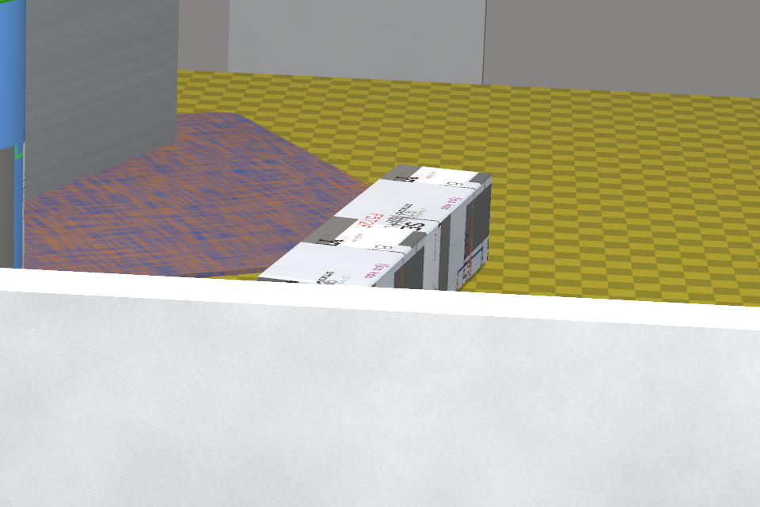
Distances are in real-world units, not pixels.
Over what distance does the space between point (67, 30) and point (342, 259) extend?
280 mm

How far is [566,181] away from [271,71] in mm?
2427

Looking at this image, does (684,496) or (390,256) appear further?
(390,256)

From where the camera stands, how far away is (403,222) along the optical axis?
1095mm

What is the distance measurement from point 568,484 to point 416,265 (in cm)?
38.5

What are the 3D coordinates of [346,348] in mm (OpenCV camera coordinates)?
(-8, 23, 685)

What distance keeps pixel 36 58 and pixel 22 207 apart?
15.6cm

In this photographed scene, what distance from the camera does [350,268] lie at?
3.374 ft

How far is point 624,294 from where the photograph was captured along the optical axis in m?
1.16

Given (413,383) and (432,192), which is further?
(432,192)

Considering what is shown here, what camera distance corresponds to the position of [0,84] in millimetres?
1078

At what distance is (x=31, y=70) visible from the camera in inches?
49.03

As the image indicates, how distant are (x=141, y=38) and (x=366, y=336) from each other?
667mm

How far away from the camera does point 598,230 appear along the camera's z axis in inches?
49.30

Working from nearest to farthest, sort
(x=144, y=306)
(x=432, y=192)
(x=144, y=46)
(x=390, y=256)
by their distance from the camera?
(x=144, y=306) → (x=390, y=256) → (x=432, y=192) → (x=144, y=46)

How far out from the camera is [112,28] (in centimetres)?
130.4

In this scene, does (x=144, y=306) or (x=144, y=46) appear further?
(x=144, y=46)

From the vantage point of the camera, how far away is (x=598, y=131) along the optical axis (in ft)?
4.75

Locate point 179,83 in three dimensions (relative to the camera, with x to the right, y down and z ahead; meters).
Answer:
(-0.107, -0.090, 1.519)

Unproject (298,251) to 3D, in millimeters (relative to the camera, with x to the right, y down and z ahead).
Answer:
(-30, -1, 1048)

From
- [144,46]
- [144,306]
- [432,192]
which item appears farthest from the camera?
[144,46]

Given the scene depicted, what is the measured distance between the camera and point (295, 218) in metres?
1.24

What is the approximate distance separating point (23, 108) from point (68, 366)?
0.42 m
